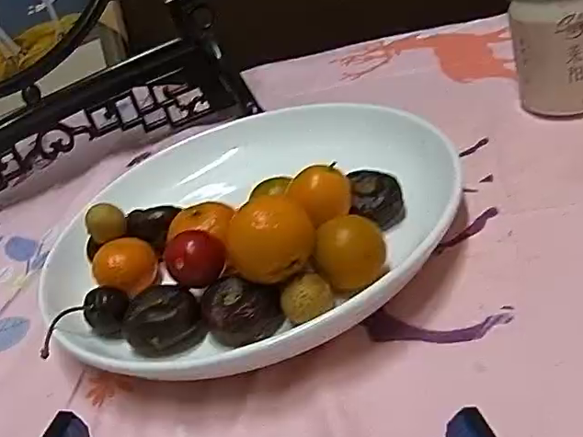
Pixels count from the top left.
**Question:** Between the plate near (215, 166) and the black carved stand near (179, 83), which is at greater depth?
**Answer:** black carved stand

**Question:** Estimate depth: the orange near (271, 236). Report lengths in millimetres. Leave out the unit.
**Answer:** 249

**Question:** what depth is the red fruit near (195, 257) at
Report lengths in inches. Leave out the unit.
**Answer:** 10.8

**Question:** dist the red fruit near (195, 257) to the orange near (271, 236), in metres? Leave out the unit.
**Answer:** 0.047

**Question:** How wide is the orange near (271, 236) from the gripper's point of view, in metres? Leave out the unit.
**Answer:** 0.039

